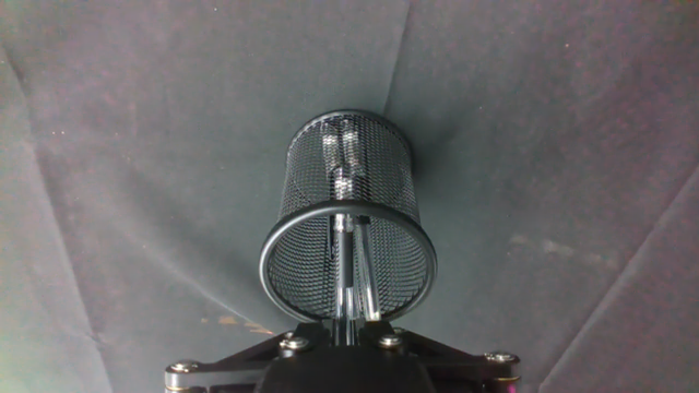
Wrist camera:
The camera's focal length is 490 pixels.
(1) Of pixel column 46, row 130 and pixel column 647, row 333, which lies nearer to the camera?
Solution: Pixel column 46, row 130 is the nearer one.
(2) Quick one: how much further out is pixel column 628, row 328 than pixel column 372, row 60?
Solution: It's 14.0 cm farther away.
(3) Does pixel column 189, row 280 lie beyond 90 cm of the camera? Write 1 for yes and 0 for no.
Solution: 0
